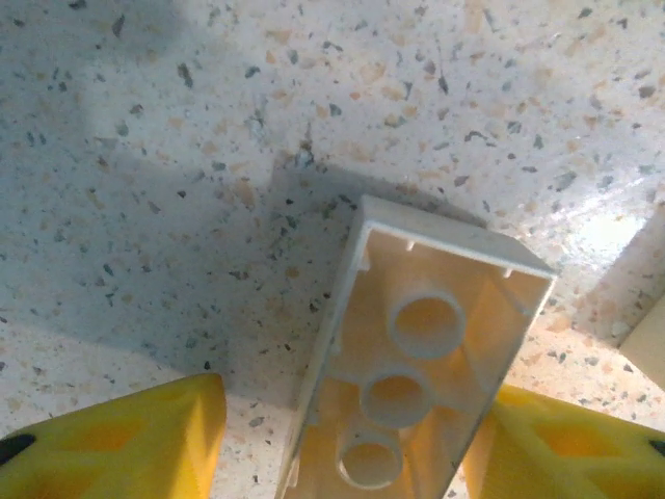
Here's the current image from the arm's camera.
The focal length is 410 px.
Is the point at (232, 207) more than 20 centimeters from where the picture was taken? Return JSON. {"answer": false}
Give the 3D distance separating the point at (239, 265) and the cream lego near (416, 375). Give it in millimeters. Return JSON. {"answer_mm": 43}
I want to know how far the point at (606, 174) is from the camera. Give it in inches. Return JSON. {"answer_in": 3.1}
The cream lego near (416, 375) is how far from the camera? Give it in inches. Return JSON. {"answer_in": 2.8}
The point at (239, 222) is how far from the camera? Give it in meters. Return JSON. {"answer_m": 0.086}
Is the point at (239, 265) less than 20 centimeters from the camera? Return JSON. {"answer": true}
